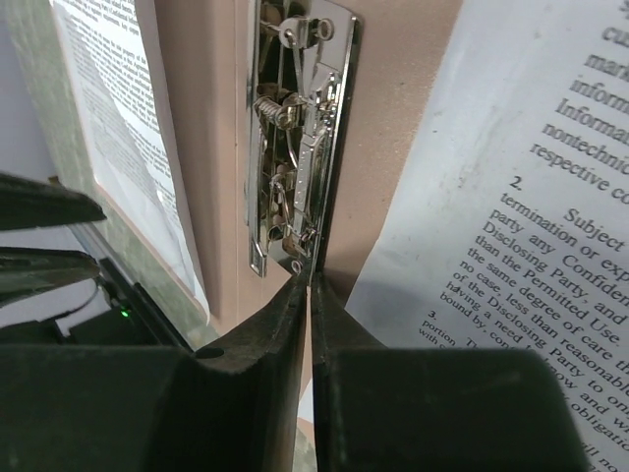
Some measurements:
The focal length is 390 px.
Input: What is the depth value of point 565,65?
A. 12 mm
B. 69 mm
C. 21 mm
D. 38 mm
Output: B. 69 mm
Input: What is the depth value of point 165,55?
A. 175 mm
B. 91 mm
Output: A. 175 mm
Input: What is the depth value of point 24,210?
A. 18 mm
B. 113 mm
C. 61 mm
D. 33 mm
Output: B. 113 mm
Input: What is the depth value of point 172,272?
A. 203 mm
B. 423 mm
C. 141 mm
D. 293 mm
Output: D. 293 mm
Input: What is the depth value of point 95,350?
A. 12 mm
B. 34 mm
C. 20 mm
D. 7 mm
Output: B. 34 mm
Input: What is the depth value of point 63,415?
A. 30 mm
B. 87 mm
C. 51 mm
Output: A. 30 mm
